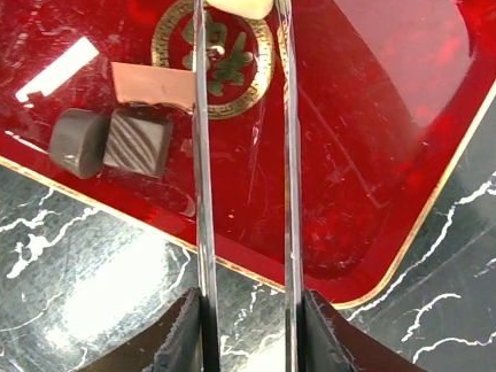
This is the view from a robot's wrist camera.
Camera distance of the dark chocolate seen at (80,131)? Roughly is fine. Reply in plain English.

Approximately 180 millimetres.

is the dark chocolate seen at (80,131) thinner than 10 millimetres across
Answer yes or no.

No

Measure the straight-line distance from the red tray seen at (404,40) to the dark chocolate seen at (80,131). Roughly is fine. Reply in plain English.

About 153 millimetres apart.

